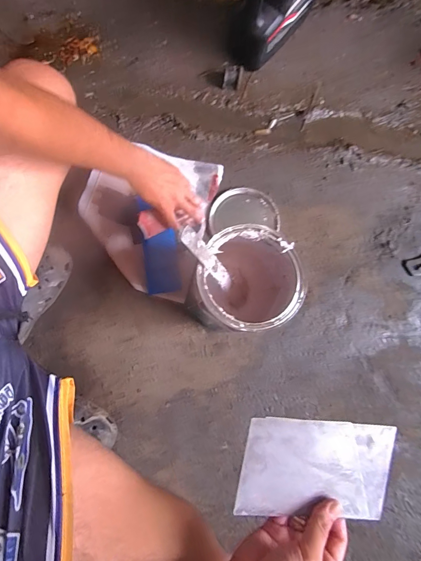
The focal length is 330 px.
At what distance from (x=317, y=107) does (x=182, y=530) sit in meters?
0.823

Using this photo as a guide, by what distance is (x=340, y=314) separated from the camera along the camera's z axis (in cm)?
71.1

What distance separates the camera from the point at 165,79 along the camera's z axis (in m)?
0.738

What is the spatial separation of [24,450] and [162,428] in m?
0.324

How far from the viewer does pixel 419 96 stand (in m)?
0.776

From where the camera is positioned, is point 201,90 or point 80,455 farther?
point 201,90

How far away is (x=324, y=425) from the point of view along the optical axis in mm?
391

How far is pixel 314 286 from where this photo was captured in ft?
2.342

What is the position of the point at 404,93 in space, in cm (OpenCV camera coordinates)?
(43.6, -43.5, 77.3)

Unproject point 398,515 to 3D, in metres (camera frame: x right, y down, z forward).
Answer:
(0.337, 0.425, 0.675)

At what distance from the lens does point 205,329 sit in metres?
0.680

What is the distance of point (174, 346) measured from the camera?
675 mm

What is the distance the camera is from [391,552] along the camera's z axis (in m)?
0.664

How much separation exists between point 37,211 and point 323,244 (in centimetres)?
56.3

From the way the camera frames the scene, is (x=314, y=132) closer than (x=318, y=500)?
No

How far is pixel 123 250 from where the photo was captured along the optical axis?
66.5 centimetres

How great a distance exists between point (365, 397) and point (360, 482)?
32.2 centimetres

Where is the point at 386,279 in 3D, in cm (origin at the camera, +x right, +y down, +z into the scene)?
(35.7, -0.9, 72.4)

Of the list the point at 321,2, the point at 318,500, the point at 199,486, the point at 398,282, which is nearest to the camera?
the point at 318,500

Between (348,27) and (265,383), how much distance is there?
2.769ft

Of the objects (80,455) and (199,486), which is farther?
(199,486)

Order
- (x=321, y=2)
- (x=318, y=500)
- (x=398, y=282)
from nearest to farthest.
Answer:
(x=318, y=500)
(x=398, y=282)
(x=321, y=2)

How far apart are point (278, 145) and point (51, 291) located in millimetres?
587
